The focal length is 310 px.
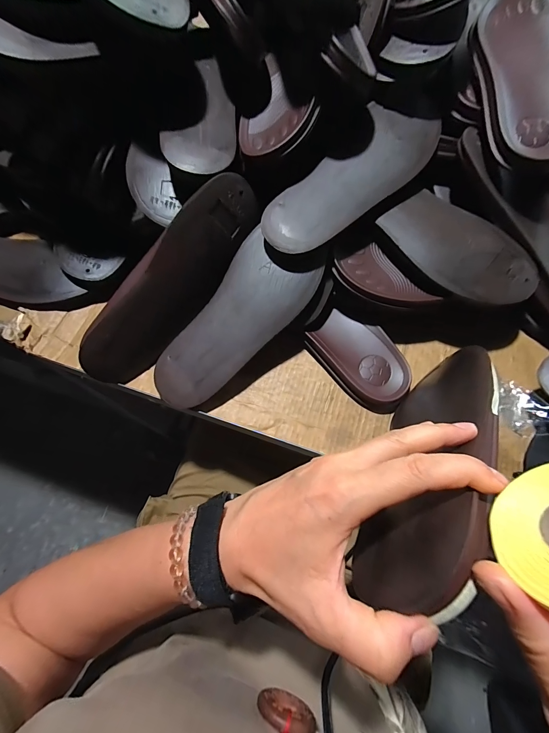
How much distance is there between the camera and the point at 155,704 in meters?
0.162

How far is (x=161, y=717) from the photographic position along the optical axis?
15.8cm

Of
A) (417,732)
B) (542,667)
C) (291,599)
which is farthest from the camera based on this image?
(417,732)

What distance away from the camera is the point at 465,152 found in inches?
14.16

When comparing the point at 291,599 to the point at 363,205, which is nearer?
the point at 291,599

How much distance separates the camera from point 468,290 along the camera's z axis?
1.121 feet

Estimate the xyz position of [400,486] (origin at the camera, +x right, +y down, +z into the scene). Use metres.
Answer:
(0.063, 0.060, 0.153)

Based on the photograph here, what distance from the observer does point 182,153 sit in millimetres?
320

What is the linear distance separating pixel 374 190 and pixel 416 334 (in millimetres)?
215

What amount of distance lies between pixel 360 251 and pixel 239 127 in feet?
0.673

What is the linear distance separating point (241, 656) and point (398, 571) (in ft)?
0.637

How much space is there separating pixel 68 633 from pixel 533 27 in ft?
2.463

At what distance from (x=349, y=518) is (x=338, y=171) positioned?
1.194ft

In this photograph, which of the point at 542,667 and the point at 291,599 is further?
the point at 291,599

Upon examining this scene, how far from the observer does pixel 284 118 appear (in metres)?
0.343

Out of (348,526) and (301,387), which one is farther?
(301,387)

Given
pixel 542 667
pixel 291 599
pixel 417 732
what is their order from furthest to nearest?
pixel 417 732, pixel 291 599, pixel 542 667

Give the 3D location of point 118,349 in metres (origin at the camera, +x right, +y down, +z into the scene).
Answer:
(-0.177, -0.019, 0.346)

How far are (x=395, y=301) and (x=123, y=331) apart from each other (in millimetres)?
315

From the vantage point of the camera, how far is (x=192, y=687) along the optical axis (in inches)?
7.16

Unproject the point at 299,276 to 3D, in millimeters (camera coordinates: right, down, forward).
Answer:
(29, -104, 349)

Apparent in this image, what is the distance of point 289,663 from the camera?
10.11 inches

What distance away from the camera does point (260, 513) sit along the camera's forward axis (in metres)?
0.182
